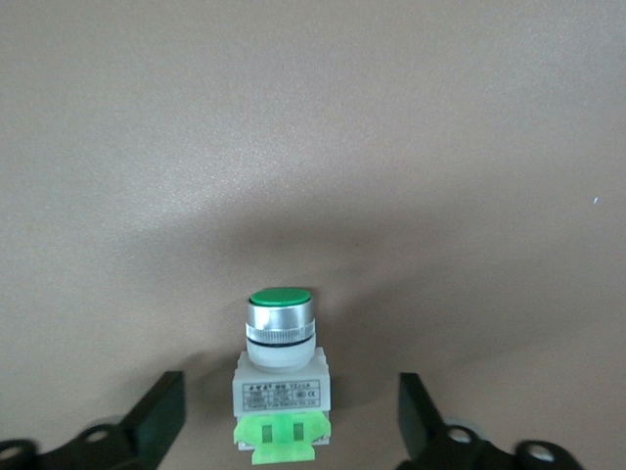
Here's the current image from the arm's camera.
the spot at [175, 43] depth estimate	15.1 cm
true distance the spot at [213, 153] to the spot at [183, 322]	7.2 cm
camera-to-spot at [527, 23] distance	16.1 cm
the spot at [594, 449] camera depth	18.1 cm
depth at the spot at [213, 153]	15.6 cm
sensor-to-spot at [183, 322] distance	16.0 cm
